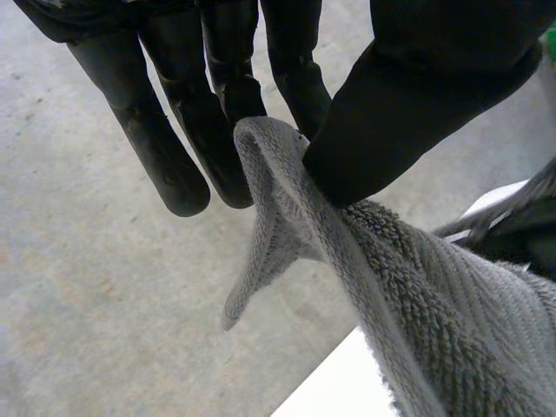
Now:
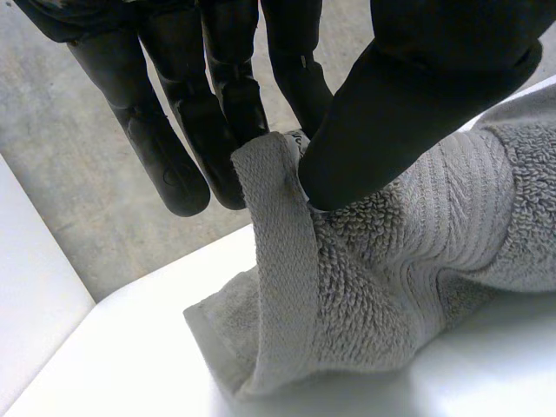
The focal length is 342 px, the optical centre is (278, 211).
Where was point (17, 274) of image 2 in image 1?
out of view
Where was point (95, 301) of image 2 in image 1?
out of view
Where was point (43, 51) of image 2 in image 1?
[17, 364]
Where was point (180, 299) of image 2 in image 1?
out of view
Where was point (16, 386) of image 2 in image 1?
out of view
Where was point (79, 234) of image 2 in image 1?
out of view
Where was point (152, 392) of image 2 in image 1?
out of view
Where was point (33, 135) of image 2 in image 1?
out of view
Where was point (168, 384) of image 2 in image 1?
out of view
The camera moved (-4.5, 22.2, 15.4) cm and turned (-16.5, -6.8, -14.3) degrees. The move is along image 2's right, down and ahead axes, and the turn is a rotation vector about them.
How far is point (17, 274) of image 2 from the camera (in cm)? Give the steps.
Same point in image 1: out of view, so can't triangulate
Depth ≈ 43.8 cm
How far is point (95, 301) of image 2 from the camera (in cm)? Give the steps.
Same point in image 1: out of view, so can't triangulate
Depth ≈ 59.5 cm
